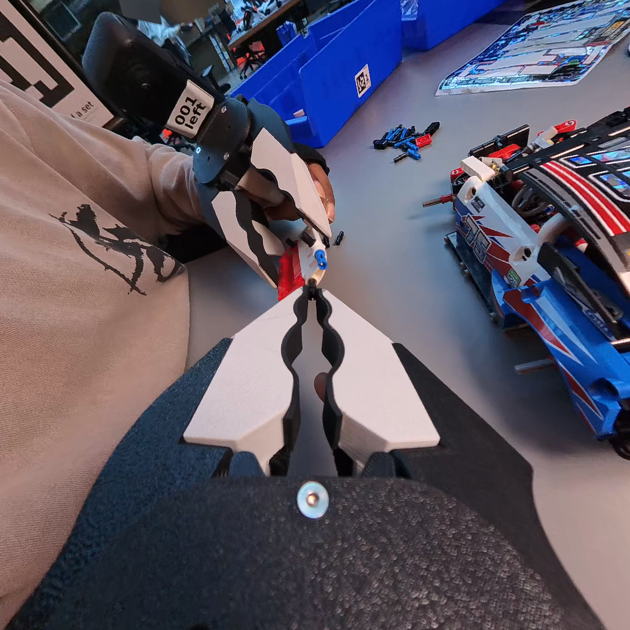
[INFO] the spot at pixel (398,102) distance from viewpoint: 408 mm
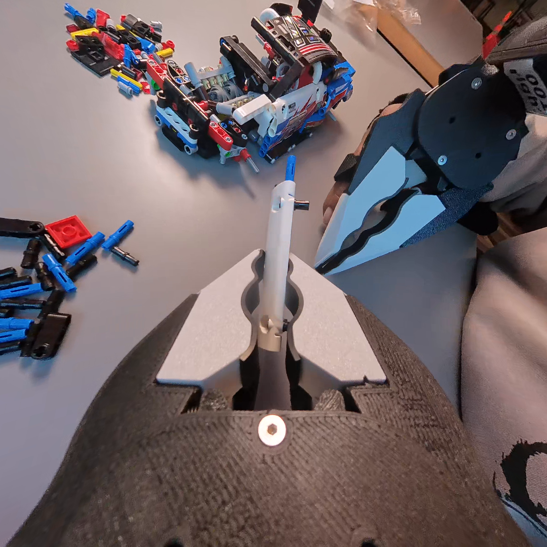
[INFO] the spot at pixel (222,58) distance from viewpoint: 196 mm
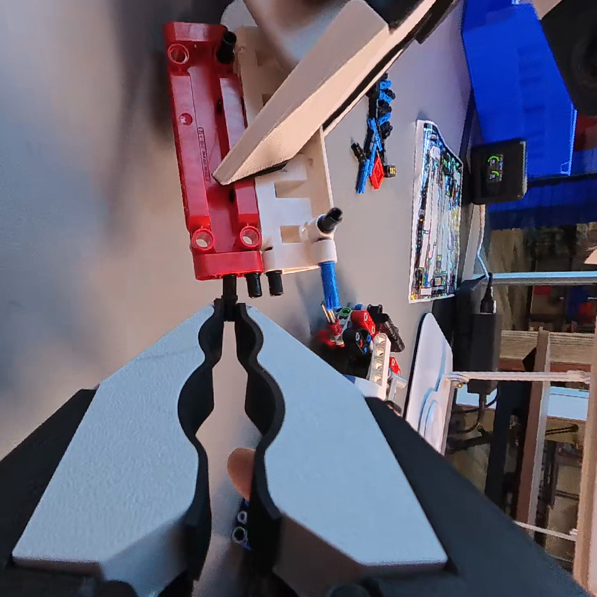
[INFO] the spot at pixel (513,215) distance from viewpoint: 4926 mm
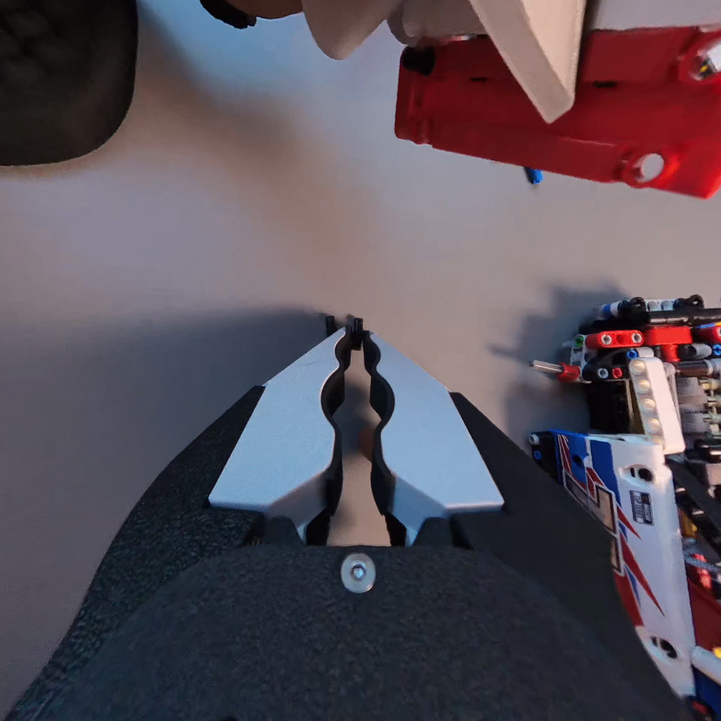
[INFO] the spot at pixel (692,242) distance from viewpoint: 184 mm
